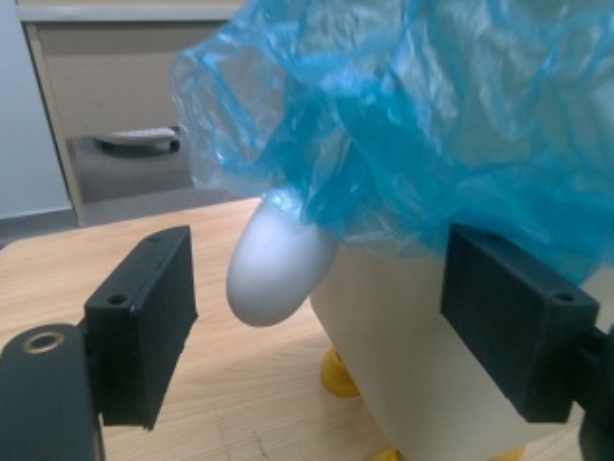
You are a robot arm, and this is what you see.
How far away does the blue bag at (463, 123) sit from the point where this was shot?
8.6cm
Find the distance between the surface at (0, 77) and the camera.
111.2cm
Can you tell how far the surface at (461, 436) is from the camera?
17.0cm
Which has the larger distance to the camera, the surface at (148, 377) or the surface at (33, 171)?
the surface at (33, 171)
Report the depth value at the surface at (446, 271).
10.3cm
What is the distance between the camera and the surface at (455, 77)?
8.5cm
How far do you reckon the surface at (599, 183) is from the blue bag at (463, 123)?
2.7cm
